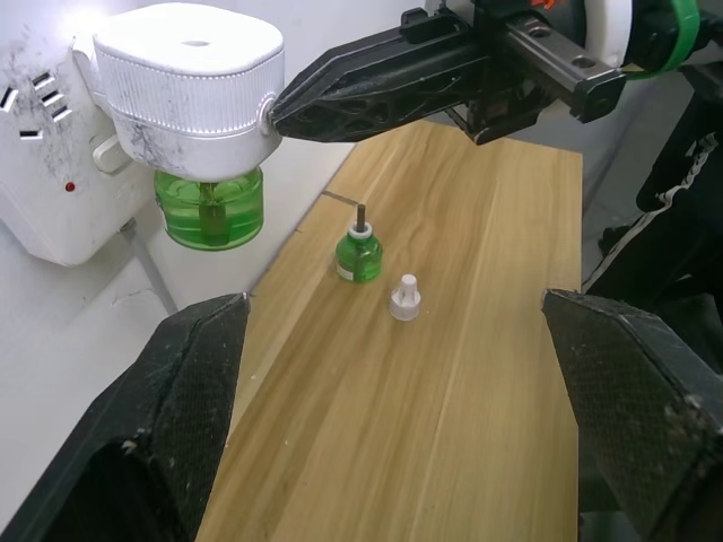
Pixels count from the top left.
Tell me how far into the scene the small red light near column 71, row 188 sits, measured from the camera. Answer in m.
0.169 m
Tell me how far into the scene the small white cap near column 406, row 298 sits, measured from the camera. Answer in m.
0.377 m
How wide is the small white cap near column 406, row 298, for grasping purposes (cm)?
2.6 cm
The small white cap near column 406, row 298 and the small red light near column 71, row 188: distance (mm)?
261 mm
